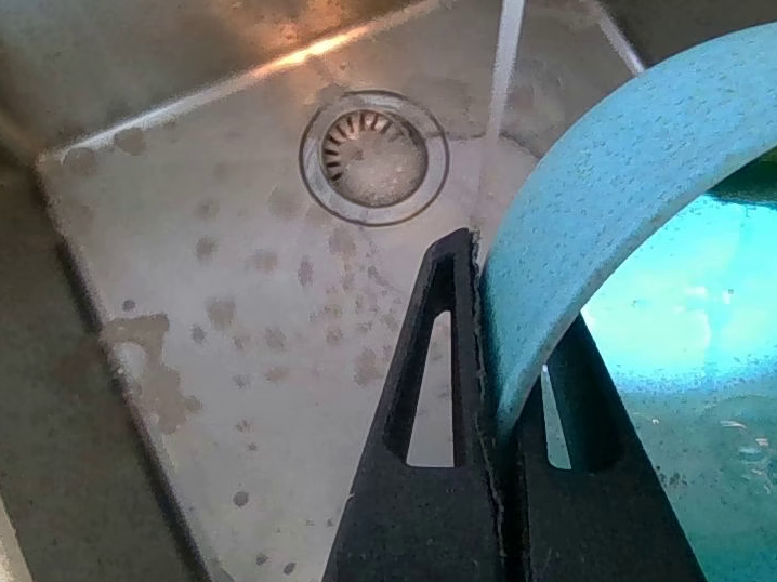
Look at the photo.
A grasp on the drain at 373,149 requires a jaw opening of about eleven centimetres.
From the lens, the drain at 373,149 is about fifty-six centimetres away.
